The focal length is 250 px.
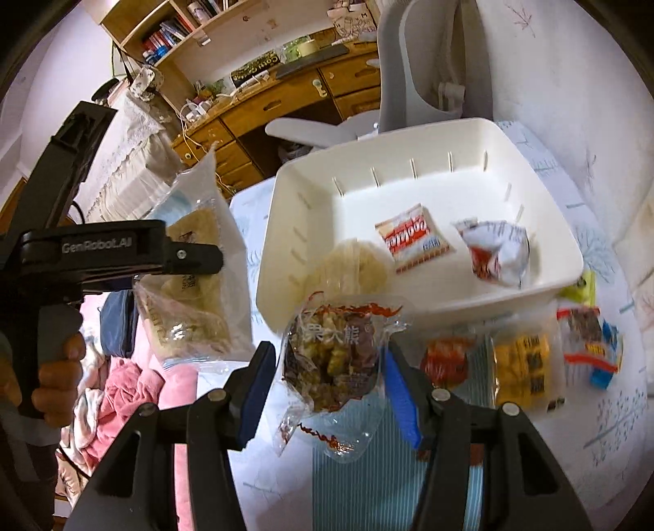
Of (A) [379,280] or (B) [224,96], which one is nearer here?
(A) [379,280]

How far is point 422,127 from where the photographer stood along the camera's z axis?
26.8 centimetres

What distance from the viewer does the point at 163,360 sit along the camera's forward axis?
16.6 cm

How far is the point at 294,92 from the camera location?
81.9cm

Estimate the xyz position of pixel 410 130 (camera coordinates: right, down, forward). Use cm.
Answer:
(10.9, -19.9, 27.4)

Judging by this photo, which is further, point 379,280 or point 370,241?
point 370,241

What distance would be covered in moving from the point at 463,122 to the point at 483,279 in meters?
0.211

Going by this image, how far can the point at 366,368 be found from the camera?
11.0 centimetres

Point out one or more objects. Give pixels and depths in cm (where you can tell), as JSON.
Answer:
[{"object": "red-and-blue packet", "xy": [592, 343]}, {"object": "red packet", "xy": [445, 359], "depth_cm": 20.3}, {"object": "yellow packet", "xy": [525, 367], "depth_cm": 15.7}, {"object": "white bin", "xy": [413, 305]}, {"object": "table", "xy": [605, 412]}]

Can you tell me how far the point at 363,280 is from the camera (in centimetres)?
25.2

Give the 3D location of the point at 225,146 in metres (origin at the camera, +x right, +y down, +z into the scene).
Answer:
(-0.510, -0.673, 1.038)

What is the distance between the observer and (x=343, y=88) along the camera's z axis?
804 millimetres

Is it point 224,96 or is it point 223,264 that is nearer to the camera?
point 223,264

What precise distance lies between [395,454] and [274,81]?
3.857ft

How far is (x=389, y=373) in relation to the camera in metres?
0.103

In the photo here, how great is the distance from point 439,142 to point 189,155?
49.41 inches

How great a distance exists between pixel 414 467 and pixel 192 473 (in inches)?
9.33

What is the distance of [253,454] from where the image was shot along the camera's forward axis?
0.839 feet
